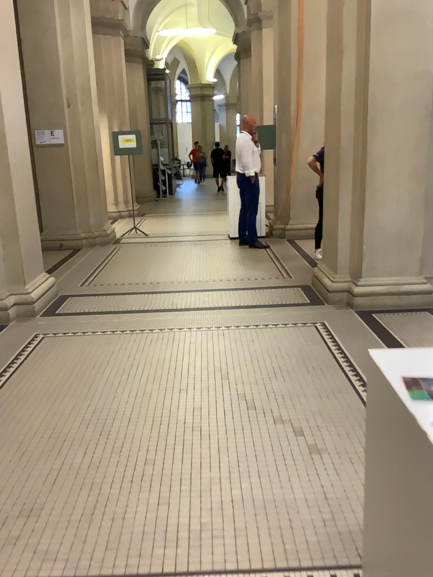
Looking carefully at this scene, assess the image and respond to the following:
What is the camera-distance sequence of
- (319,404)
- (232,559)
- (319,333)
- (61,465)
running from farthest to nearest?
(319,333)
(319,404)
(61,465)
(232,559)

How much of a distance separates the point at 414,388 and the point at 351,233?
4074 millimetres

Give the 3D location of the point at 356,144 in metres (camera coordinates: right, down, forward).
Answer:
(1.20, -1.24, 4.82)

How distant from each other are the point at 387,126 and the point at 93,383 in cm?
317

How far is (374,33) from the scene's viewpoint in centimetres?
457

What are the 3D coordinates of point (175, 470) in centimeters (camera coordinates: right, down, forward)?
(-19, 85, 259)

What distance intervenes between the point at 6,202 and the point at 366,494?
14.7ft

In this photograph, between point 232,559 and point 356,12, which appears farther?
point 356,12

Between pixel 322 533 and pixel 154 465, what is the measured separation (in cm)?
87

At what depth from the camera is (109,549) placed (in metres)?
2.09

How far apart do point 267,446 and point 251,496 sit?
0.42 metres

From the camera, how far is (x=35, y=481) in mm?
2541

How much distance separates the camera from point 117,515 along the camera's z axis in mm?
2285

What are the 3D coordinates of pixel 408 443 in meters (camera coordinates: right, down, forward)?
(0.33, 0.27, 0.97)

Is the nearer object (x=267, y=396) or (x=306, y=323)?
(x=267, y=396)

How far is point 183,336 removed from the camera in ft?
14.7

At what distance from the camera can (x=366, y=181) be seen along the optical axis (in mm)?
4816

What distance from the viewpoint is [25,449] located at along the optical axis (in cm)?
282

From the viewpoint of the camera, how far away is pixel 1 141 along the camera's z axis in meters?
4.82

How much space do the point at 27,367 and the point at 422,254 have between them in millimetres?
3446

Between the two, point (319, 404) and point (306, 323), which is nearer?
point (319, 404)

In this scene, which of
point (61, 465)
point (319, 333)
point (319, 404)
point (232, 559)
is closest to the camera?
point (232, 559)

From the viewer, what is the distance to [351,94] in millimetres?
4750
